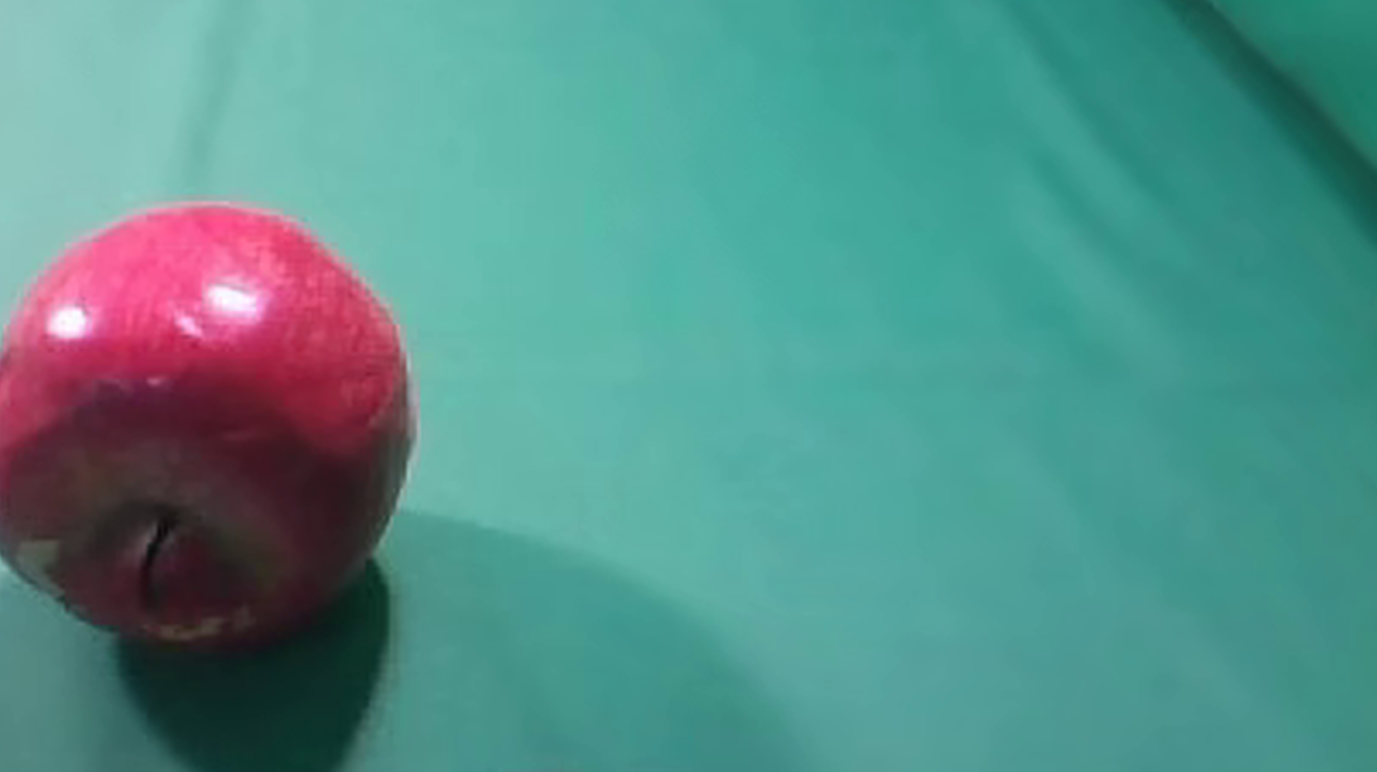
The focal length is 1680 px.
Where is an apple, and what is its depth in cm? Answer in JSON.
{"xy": [199, 421], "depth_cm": 27.4}
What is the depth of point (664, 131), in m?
0.48
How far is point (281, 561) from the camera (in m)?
0.29
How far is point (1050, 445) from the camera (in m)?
0.37
